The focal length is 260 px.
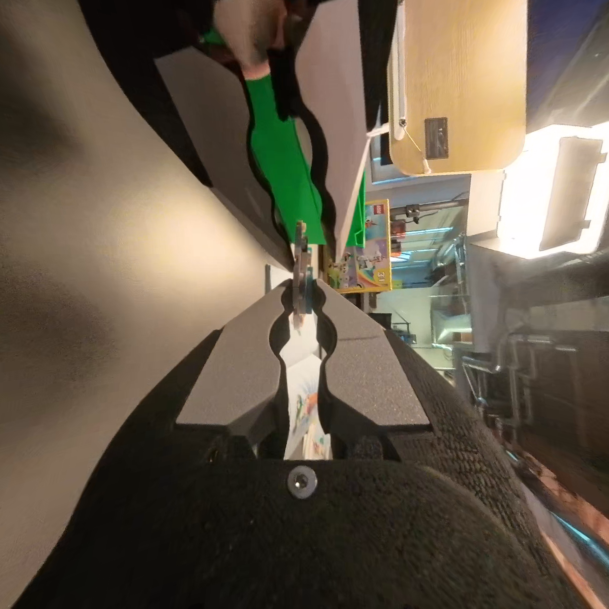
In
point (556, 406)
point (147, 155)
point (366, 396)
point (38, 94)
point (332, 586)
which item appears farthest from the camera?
point (556, 406)

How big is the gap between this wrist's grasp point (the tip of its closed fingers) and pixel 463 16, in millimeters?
620

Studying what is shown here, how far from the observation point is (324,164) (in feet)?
0.362

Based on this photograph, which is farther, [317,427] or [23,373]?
[317,427]

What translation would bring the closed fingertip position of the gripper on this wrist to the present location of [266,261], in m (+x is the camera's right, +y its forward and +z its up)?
(-0.043, 0.136, 0.035)

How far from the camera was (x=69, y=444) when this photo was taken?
103mm

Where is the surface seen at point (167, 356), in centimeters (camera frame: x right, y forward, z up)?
(-8.1, 15.2, -3.1)

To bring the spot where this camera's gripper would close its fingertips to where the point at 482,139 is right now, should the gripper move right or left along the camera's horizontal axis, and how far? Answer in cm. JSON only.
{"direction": "right", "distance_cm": 31.6}

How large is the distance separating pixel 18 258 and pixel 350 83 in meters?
0.135

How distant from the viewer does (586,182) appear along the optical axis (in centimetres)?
41.9

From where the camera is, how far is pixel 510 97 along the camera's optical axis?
44.9 cm

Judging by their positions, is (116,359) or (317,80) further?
(116,359)

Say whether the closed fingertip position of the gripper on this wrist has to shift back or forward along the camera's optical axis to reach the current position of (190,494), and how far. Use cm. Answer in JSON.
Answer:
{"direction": "back", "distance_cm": 10.5}

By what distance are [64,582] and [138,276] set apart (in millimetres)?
122

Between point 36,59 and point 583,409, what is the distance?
15.695 feet

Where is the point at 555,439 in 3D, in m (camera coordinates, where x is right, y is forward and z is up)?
(3.503, 3.570, -1.881)

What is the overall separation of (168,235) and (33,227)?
0.065 metres

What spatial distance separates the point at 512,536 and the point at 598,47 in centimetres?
216.2

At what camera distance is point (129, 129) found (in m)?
0.134

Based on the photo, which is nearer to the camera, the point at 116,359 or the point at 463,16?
the point at 116,359

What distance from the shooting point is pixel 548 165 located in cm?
42.4

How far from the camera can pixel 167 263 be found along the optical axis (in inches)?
6.06

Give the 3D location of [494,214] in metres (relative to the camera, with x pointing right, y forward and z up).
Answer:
(0.507, 0.682, 0.240)

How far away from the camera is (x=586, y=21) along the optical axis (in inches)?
45.98

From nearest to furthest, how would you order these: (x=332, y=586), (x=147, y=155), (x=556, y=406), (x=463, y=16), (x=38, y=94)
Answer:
1. (x=332, y=586)
2. (x=38, y=94)
3. (x=147, y=155)
4. (x=463, y=16)
5. (x=556, y=406)

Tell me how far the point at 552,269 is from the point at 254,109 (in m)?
4.006

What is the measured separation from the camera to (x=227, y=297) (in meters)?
0.214
